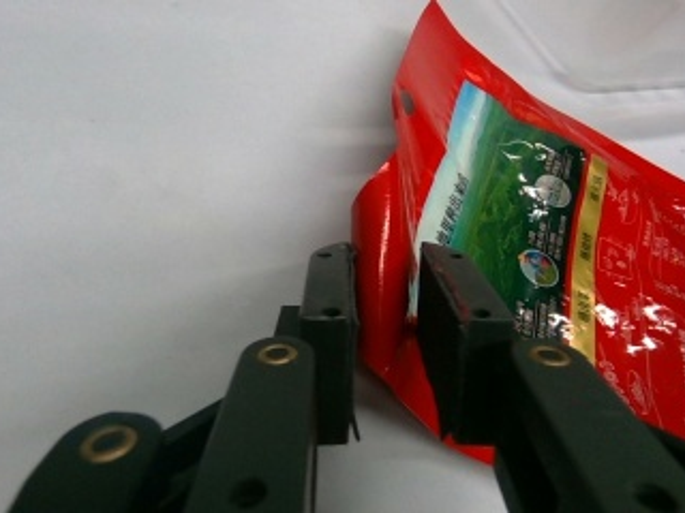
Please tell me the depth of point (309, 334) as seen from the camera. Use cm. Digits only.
7.4
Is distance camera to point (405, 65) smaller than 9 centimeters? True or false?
False.
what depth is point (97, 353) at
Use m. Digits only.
0.094
